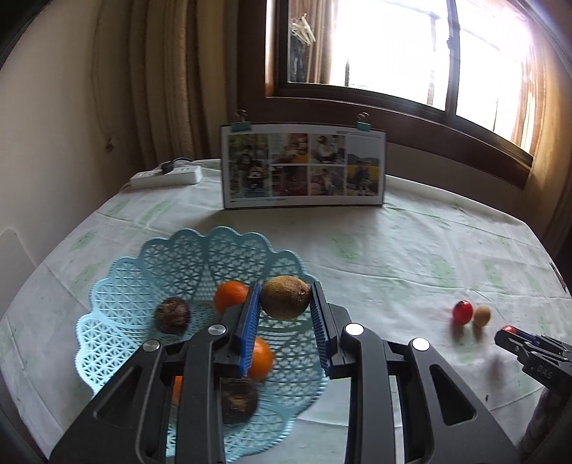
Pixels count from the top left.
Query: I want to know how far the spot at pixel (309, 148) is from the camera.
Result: about 34.1 centimetres
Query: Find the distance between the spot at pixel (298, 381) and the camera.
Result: about 12.4 centimetres
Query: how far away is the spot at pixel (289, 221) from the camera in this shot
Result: about 34.0 centimetres
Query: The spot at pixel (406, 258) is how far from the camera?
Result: about 27.2 centimetres
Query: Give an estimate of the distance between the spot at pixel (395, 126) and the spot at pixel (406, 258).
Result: about 56.2 centimetres
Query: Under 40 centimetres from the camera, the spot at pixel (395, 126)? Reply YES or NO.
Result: NO
